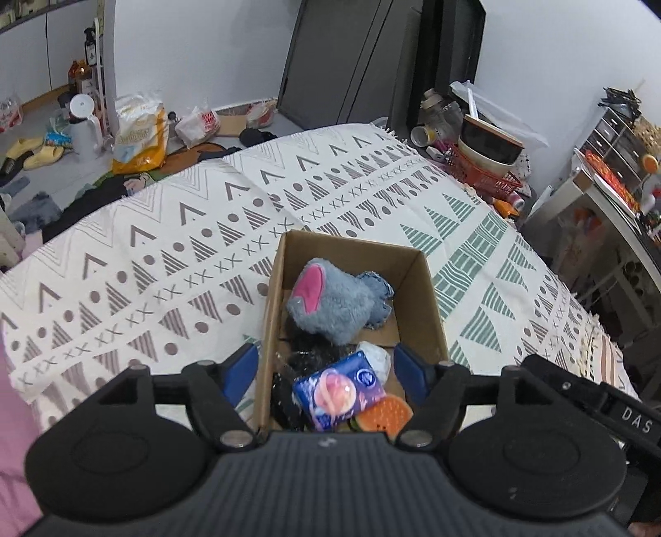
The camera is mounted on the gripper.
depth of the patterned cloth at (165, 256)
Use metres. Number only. 0.359
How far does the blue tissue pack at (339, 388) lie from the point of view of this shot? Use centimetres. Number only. 25.4
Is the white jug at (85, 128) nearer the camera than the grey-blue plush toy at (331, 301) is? no
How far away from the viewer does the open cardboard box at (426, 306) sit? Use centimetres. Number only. 30.1
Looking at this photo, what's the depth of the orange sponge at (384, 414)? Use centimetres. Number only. 25.6
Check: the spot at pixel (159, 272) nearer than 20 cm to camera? no
